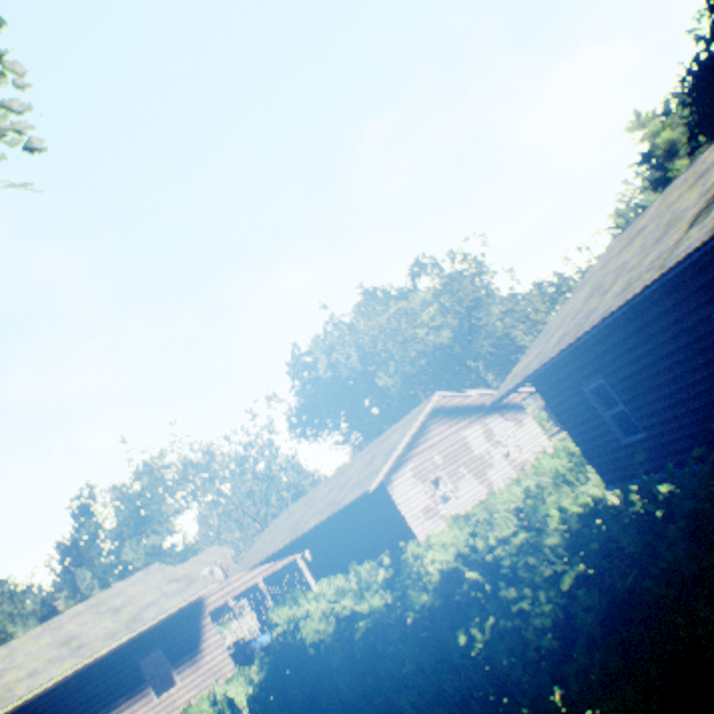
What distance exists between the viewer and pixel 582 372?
16211 mm

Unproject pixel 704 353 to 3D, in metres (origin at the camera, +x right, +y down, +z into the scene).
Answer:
(6.21, -0.05, 12.55)

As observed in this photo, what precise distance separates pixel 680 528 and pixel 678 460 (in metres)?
12.9

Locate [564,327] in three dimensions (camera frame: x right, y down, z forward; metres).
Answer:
(4.79, -0.68, 15.93)

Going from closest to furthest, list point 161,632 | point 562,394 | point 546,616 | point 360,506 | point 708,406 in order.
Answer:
point 546,616
point 708,406
point 562,394
point 161,632
point 360,506

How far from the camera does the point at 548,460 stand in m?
22.1

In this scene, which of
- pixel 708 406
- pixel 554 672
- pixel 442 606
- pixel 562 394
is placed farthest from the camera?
pixel 562 394

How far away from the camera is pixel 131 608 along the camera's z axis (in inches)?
938

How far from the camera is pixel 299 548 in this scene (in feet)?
115

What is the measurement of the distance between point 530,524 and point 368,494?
25028 mm

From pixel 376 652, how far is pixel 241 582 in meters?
17.4

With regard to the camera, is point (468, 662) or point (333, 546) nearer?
point (468, 662)

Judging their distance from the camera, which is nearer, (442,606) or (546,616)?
(546,616)

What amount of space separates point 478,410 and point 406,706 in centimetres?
2528

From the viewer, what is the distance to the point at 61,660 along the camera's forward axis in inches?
823

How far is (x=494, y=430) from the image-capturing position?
3261 cm

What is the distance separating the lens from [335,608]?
917 centimetres

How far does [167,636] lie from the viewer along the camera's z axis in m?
23.2

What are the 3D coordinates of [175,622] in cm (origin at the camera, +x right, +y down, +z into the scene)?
(-694, 1003, 2355)

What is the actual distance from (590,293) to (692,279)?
171 inches

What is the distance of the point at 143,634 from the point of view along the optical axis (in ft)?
74.8

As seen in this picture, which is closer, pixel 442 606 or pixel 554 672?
pixel 554 672

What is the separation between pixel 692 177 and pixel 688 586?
14.0 meters
